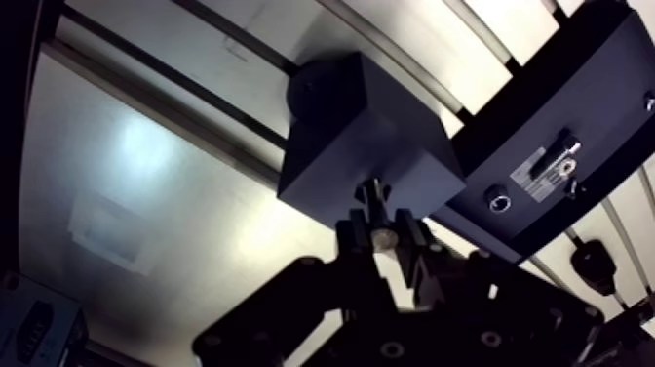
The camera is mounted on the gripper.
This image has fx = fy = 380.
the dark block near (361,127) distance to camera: 17 cm
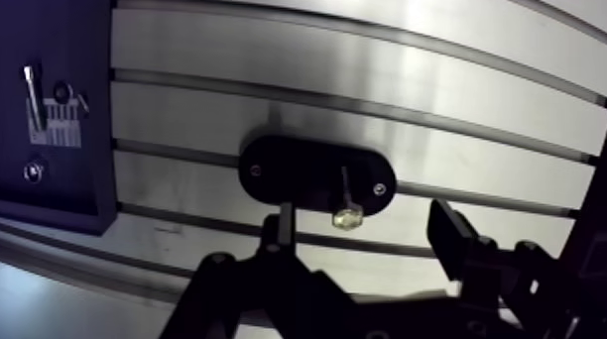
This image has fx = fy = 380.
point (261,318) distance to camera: 29 cm
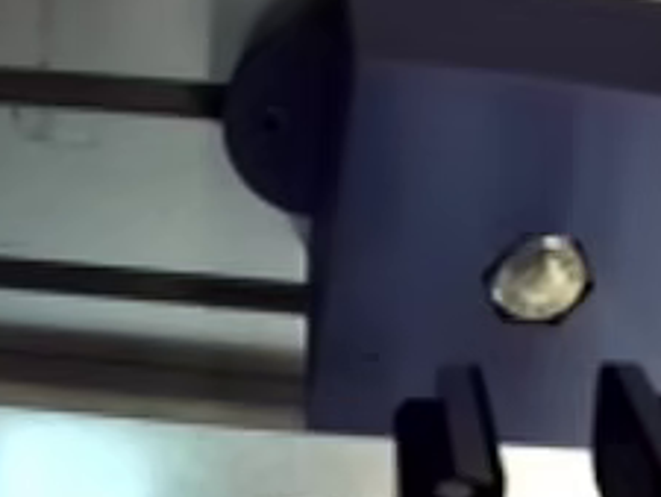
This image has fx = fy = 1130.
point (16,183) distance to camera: 26 cm
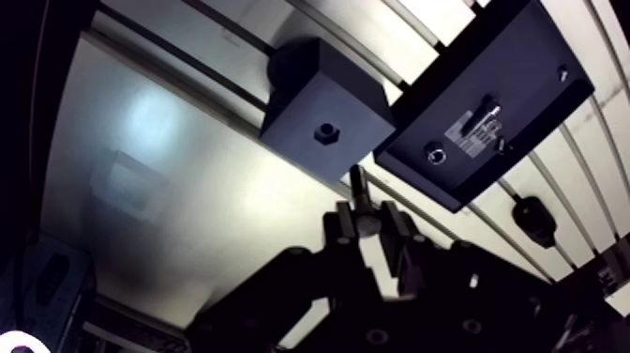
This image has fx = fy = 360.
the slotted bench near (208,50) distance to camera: 30 cm
